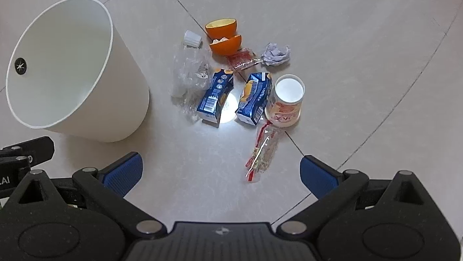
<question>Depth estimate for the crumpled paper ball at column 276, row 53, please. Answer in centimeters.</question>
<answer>58.3</answer>
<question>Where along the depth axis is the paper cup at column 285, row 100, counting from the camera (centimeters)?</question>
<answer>43.2</answer>
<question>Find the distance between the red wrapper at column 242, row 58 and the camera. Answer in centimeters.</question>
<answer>58.7</answer>
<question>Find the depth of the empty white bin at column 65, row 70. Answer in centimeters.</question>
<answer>48.5</answer>
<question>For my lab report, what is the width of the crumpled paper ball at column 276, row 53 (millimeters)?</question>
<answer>70</answer>
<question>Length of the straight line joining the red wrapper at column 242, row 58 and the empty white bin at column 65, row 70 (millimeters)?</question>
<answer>424</answer>
